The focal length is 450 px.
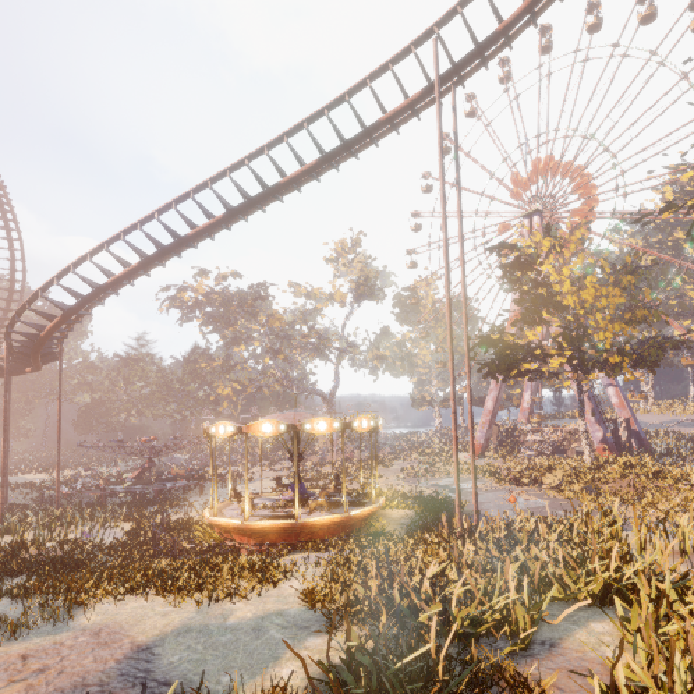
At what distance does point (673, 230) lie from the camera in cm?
6475

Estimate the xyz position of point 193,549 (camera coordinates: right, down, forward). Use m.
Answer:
(-6.43, 8.65, 18.89)

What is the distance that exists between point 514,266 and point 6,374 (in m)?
31.5

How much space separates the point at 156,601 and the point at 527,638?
772 cm

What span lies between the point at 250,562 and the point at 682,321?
75.1 m

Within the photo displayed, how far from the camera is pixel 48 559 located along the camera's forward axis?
48.9 ft

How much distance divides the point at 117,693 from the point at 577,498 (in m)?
26.3

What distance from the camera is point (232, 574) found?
10.9m

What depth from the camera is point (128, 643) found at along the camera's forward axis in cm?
785

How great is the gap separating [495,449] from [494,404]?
5950mm

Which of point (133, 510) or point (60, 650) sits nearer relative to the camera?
point (60, 650)

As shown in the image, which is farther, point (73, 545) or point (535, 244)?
point (535, 244)

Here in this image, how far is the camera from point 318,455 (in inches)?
2403

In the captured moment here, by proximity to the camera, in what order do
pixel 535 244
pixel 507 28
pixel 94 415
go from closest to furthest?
1. pixel 507 28
2. pixel 535 244
3. pixel 94 415

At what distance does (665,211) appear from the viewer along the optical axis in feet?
84.6

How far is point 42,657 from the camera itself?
7591 millimetres

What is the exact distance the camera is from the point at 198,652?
24.0ft

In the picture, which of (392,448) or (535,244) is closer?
(535,244)

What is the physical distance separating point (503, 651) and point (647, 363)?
2948cm

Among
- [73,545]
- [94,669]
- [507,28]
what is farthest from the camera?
[73,545]

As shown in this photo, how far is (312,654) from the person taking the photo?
274 inches

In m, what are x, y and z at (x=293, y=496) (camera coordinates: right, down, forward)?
(-2.27, 6.64, 19.38)

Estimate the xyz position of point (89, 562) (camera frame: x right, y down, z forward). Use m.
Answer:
(-9.07, 7.74, 16.20)
